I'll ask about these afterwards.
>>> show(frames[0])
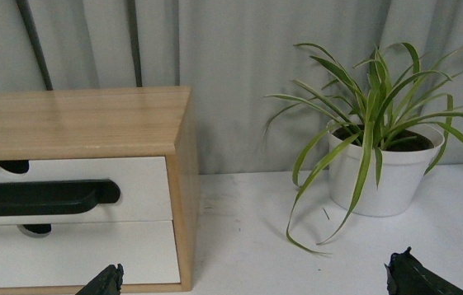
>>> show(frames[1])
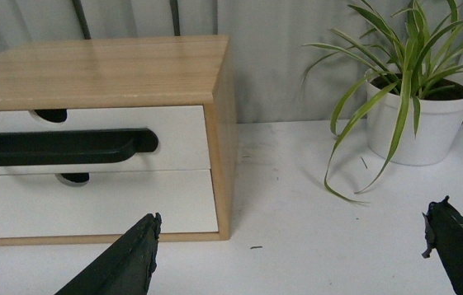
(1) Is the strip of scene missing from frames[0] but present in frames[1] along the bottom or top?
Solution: bottom
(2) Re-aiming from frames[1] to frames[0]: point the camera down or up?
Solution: up
